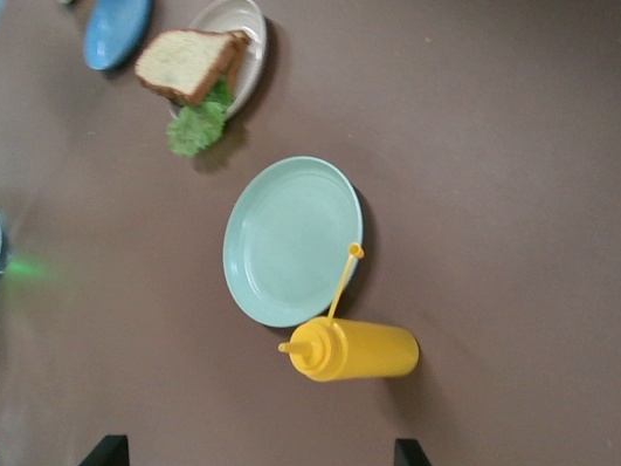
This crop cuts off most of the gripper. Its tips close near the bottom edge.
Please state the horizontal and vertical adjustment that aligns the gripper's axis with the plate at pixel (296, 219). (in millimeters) right 16 / up 91
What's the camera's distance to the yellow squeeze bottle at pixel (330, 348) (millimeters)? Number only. 317
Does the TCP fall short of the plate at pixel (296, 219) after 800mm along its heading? Nope
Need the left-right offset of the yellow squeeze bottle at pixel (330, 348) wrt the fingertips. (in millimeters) right 37
